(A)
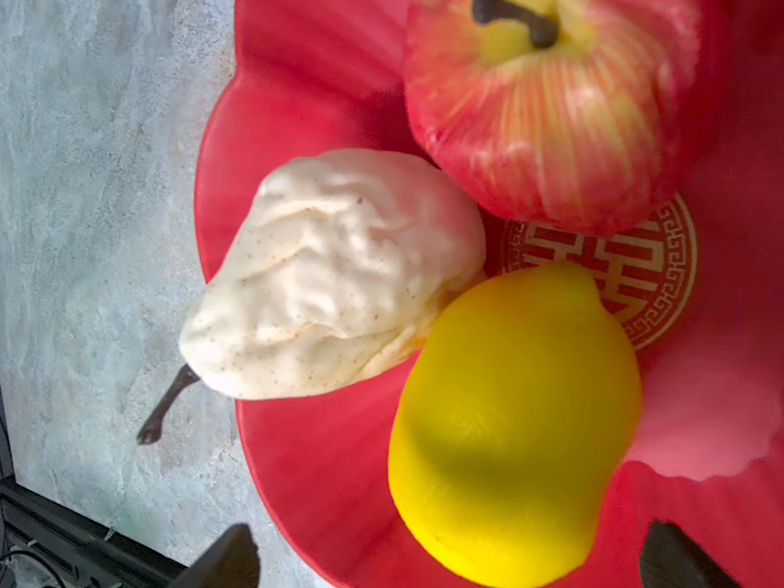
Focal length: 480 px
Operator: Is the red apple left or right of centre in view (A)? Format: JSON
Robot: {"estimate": "right"}
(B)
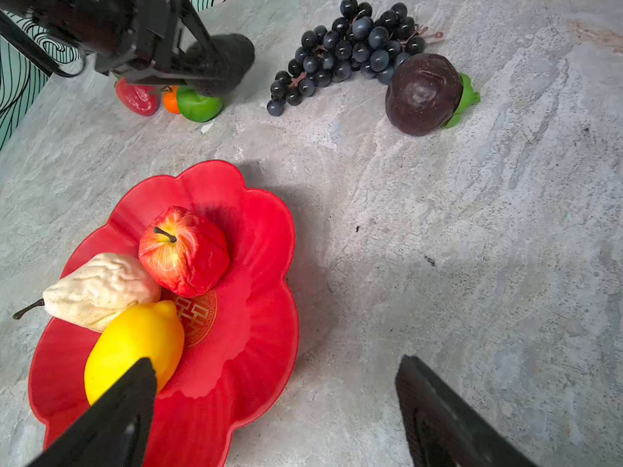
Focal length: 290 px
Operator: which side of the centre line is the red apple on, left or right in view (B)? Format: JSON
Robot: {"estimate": "left"}
